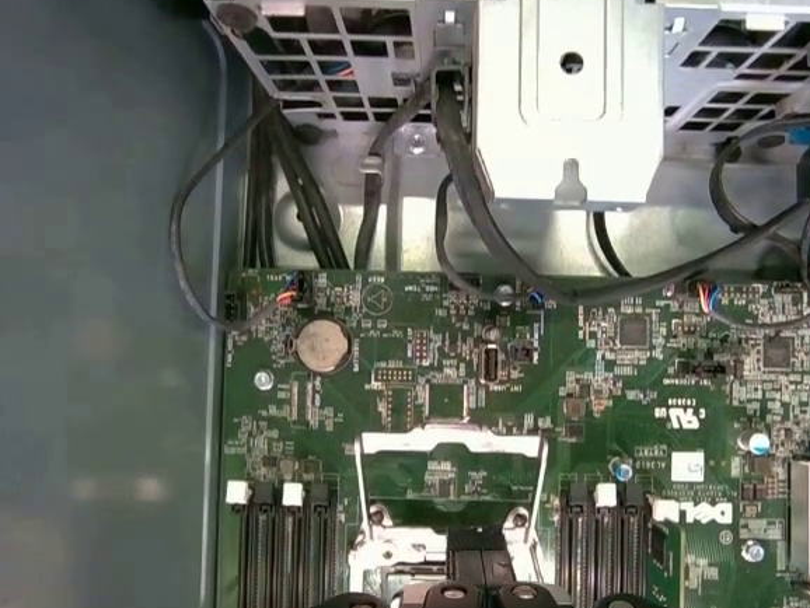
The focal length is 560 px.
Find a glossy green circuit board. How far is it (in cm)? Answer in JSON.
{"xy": [636, 384], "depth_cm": 22.1}
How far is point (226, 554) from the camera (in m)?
0.215
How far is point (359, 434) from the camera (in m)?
0.219
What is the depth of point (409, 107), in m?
0.205
